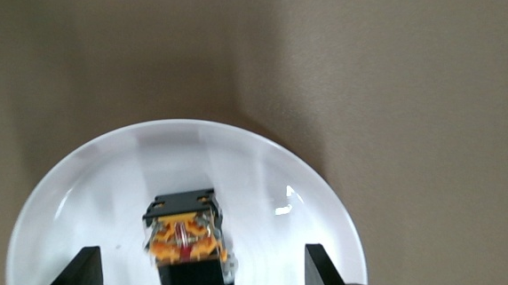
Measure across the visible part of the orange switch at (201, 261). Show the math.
Actual size ≈ 3.5 cm
Endpoints: (158, 274), (229, 253)
Size in pixels = √((229 − 158)² + (274 − 253)²) = 74 px
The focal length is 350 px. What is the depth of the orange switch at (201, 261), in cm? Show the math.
Depth = focal length × actual size / size in pixels = 350 × 3.5 / 74 = 16.6 cm
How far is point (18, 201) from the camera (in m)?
0.19
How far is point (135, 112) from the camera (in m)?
0.18
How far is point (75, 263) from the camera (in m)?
0.13
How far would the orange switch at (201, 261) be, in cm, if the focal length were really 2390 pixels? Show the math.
Depth = focal length × actual size / size in pixels = 2390 × 3.5 / 74 = 113.0 cm
